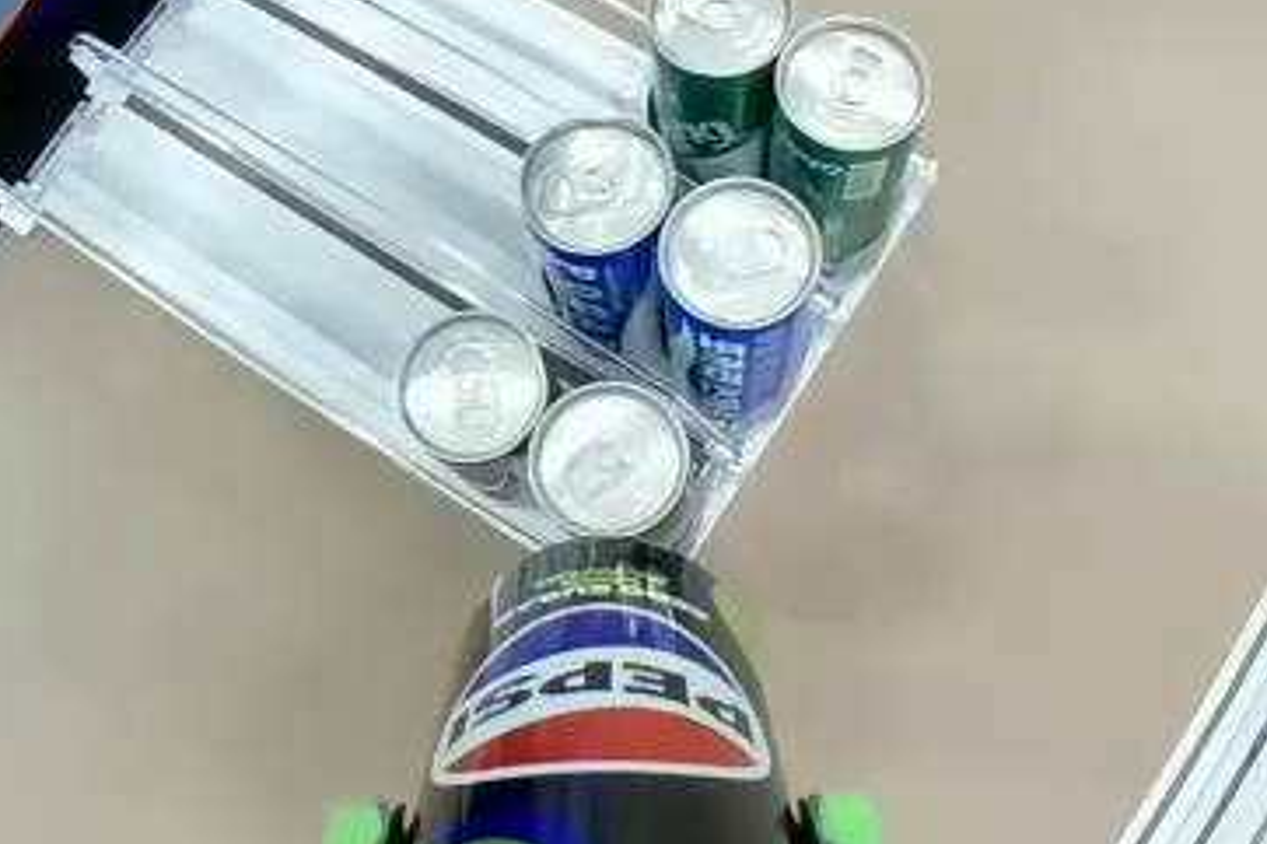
**Question:** How wide does the blue can at column 736, row 257 measure?
1) 28 mm 2) 44 mm 3) 69 mm 4) 107 mm
**Answer:** 2

**Question:** Need to know the nearer one: the green can at column 855, row 75 or the rack at column 295, row 159.
1) the green can 2) the rack
**Answer:** 1

**Question:** So how far is the blue can at column 736, row 257 from the green can at column 855, row 75?
1) 145 mm 2) 42 mm 3) 22 mm 4) 78 mm
**Answer:** 4

**Question:** Find the depth of the blue can at column 736, row 257.
1) 216 mm 2) 396 mm
**Answer:** 2

